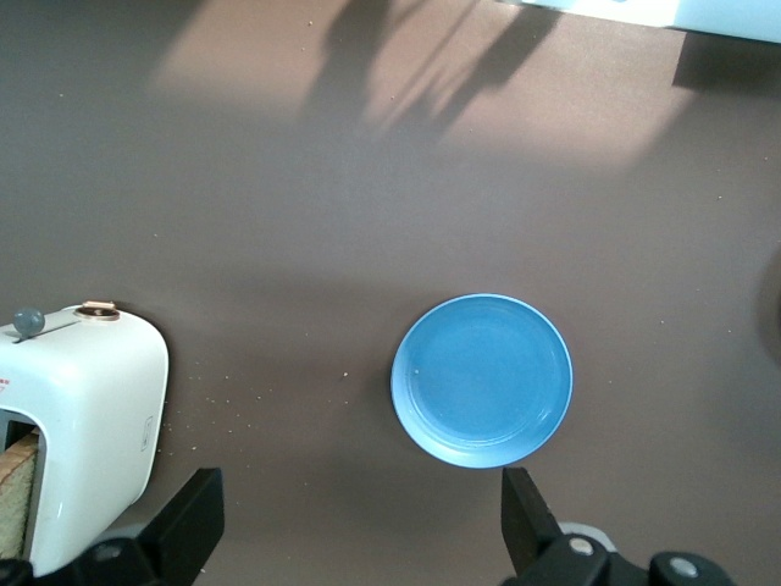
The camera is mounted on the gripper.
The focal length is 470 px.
the blue plate seen at (481, 377) sideways correction:
Right 4.2 in
the blue plate seen at (481, 377) distance along gripper axis:
14.4 in
end effector lateral offset to the white toaster seen at (82, 381):
Left 9.7 in
distance from camera to the white toaster seen at (82, 381):
15.1 in
